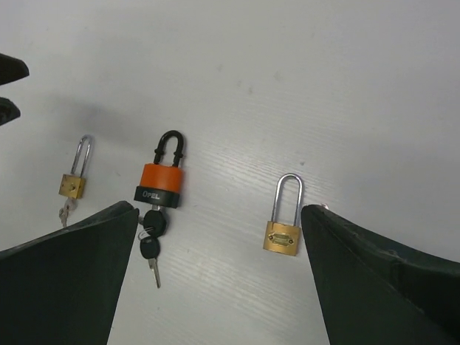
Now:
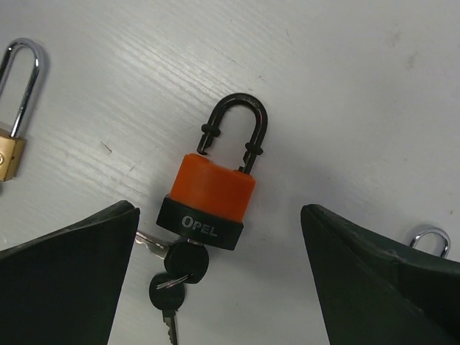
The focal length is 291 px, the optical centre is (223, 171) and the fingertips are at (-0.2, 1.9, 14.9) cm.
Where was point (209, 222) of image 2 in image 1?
[155, 192]
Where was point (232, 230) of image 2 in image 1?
[172, 196]
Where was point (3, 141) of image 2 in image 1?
[76, 179]
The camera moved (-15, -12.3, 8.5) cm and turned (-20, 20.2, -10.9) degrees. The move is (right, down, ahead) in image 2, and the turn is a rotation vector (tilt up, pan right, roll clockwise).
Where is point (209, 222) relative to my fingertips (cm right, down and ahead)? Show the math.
Same point in image 1: (155, 192)
Lens distortion: small
Without the rotation = (155, 192) rotated by (20, -20.2, 10.9) degrees = (31, 54)
Disparity in x = 31 - 209 = -178 px
Pixels from centre = 31 - 223 = -192 px
Depth = (focal length * move right - pixels from centre * move ahead) / disparity = (291 * (-15) - (-192) * 8.5) / (-178) = (-4365 - (-1632)) / (-178) = -2733 / (-178) = 15.4 cm
Right of the camera = (x - centre x) * depth / focal length = (209 - 223) * 15.4 / 291 = -0.7 cm
Down from the camera = (y - centre y) * depth / focal length = (222 - 171) * 15.4 / 291 = 2.7 cm
From the fingertips = (right, down, depth) - fingertips = (-0.7, 2.7, 15.4) - (-0.2, 1.9, 14.9) = (-0.5, 0.8, 0.5) cm
Between the fingers? yes
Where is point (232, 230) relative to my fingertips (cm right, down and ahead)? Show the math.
Same point in image 1: (172, 196)
Lens distortion: small
Without the rotation = (172, 196) rotated by (20, -20.2, 10.9) degrees = (55, 65)
Disparity in x = 55 - 232 = -177 px
Pixels from centre = 55 - 223 = -168 px
Depth = (focal length * move right - pixels from centre * move ahead) / disparity = (291 * (-15) - (-168) * 8.5) / (-177) = (-4365 - (-1428)) / (-177) = -2937 / (-177) = 16.6 cm
Right of the camera = (x - centre x) * depth / focal length = (232 - 223) * 16.6 / 291 = 0.5 cm
Down from the camera = (y - centre y) * depth / focal length = (230 - 171) * 16.6 / 291 = 3.4 cm
From the fingertips = (right, down, depth) - fingertips = (0.5, 3.4, 16.6) - (-0.2, 1.9, 14.9) = (0.7, 1.5, 1.7) cm
Between the fingers? no
